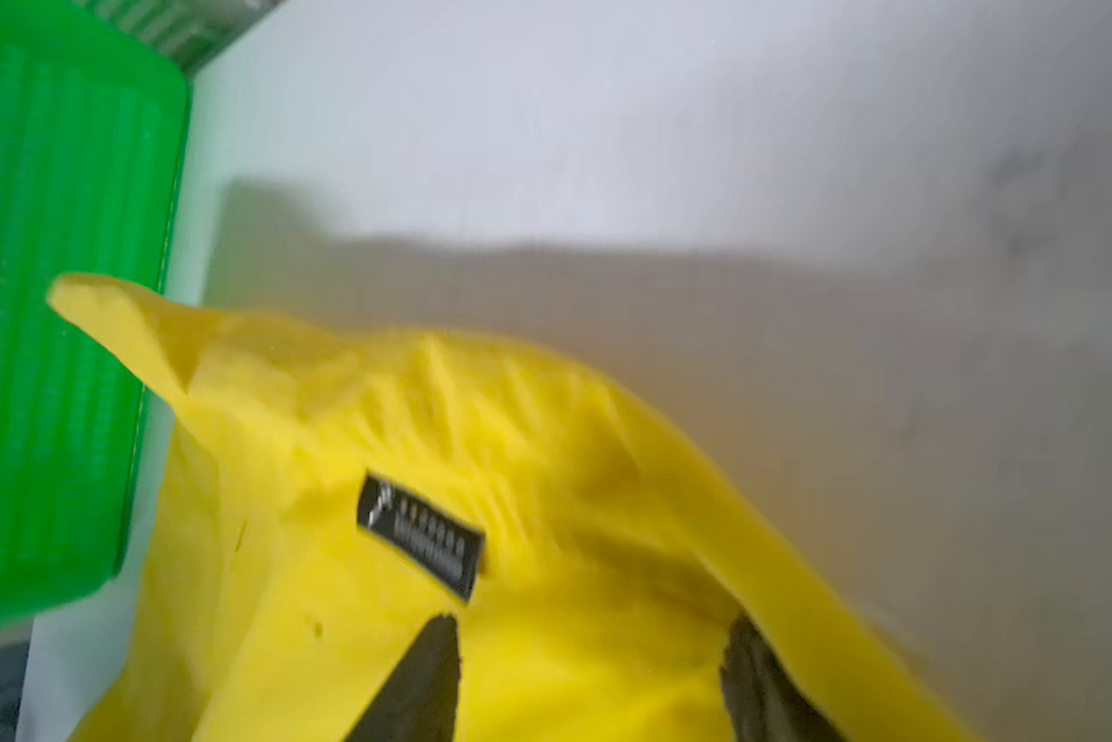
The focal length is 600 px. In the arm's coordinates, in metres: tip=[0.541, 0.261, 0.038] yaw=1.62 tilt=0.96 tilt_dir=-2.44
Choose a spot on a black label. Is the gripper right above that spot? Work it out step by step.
Black label: pixel (419, 534)
Spot straight below the gripper: (671, 614)
Gap right in the picture: about -0.070 m
Gap up in the picture: about 0.010 m
Picture right, in the arm's axes = (cos(yaw), sin(yaw)) = (cos(1.62), sin(1.62)) = (-0.049, 0.999)
Picture up, in the arm's axes = (-sin(yaw), cos(yaw)) = (-0.999, -0.049)
Move = gap right * picture right + gap up * picture up = -0.070 * (-0.049, 0.999) + 0.010 * (-0.999, -0.049) = (-0.007, -0.070) m
New position = tip + move = (0.541, 0.261) + (-0.007, -0.070) = (0.534, 0.191) m
Distance to move = sqrt((-0.007)^2 + (-0.070)^2) = 0.070 m
Lined up (within 0.02 m)? 0.070 >= 0.02, so no
